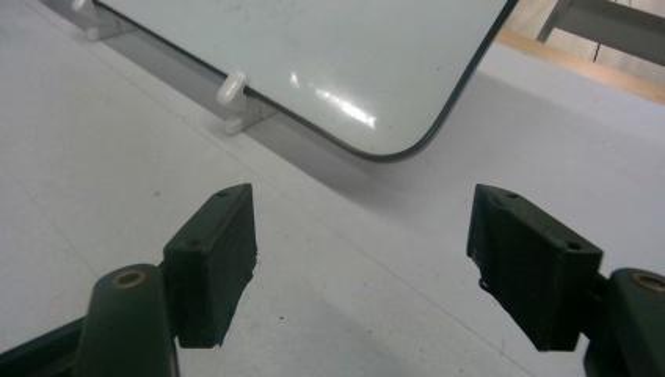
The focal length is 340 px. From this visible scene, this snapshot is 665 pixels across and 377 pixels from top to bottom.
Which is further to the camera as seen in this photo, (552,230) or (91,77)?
(91,77)

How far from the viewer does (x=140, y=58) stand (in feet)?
0.90

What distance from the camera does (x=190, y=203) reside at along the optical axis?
0.622ft

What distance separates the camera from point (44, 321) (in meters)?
0.14

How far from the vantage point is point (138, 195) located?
0.622ft

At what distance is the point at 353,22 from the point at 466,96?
0.454 feet

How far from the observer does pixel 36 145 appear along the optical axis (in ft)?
0.68

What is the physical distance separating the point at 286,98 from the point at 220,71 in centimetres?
5.3

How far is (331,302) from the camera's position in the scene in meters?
0.16

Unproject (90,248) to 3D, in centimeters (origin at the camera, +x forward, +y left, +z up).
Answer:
(16.7, 11.9, -3.0)

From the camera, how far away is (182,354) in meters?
0.14

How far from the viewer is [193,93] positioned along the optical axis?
0.829 feet

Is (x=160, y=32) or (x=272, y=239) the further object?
(x=160, y=32)

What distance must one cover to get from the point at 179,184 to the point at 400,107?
0.13 metres

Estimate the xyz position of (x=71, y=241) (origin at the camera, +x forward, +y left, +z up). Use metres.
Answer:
(0.168, 0.130, -0.026)

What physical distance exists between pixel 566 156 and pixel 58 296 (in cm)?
31.8

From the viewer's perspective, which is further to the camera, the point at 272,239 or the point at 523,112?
the point at 523,112

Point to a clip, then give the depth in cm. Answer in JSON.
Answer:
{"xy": [234, 87], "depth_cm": 20.3}
